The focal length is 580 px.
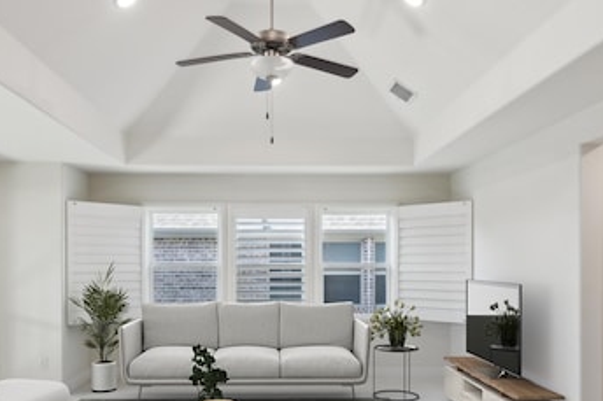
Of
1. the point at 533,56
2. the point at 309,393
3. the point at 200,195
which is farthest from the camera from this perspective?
the point at 200,195

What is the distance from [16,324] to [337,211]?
390 centimetres

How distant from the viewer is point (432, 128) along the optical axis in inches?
228

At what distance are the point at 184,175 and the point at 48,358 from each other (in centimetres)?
265

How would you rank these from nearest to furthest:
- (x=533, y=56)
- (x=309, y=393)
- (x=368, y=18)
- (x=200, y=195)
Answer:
(x=533, y=56) < (x=368, y=18) < (x=309, y=393) < (x=200, y=195)

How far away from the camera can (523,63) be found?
12.1 ft

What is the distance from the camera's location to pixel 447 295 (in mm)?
6519

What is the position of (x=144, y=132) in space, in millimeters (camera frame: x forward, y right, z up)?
(6272, -1704, 726)

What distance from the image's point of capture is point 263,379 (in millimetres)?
5461

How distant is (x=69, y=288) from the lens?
599cm

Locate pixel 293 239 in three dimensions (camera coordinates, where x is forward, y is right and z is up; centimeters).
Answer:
(720, -11, -49)

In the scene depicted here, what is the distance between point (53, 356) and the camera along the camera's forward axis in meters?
5.80

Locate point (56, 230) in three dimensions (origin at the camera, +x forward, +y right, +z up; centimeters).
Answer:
(596, -258, -32)

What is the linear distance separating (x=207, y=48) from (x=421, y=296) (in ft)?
12.0

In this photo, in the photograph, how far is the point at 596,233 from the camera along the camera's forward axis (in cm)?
419

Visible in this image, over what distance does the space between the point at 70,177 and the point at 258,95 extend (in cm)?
228

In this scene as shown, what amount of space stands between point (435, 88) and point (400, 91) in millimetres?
539

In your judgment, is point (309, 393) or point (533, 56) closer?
point (533, 56)

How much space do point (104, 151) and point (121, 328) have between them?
1.74 m

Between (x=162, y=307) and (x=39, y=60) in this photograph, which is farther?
(x=162, y=307)

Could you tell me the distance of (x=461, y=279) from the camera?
6.40 metres

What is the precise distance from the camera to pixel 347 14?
4819mm

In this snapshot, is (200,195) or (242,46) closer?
(242,46)
